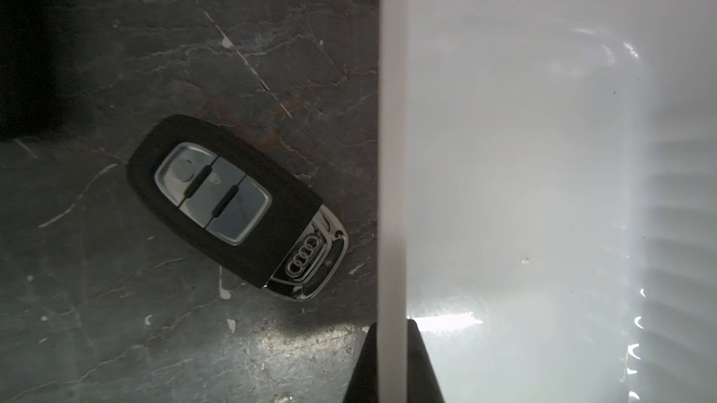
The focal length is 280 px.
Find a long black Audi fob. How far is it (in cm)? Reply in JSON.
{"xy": [228, 200], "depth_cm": 10.2}
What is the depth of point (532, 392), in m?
0.13
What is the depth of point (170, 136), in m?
0.10
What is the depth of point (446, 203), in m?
0.12
